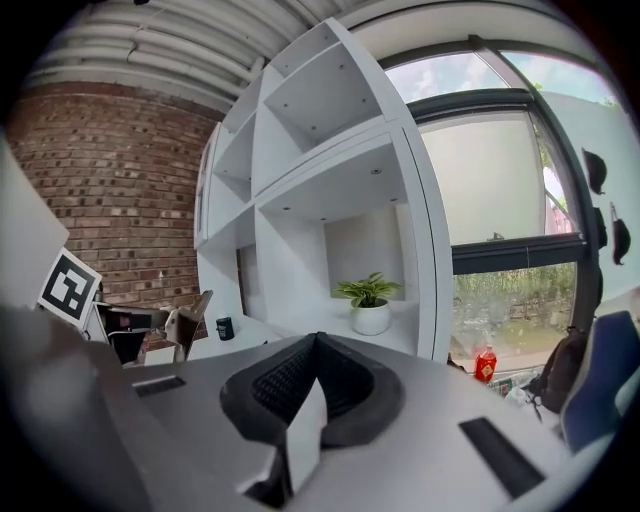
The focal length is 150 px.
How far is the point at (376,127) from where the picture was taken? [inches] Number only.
5.2
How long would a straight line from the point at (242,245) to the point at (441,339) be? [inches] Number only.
33.9
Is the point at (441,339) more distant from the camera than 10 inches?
no
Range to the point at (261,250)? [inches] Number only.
11.0
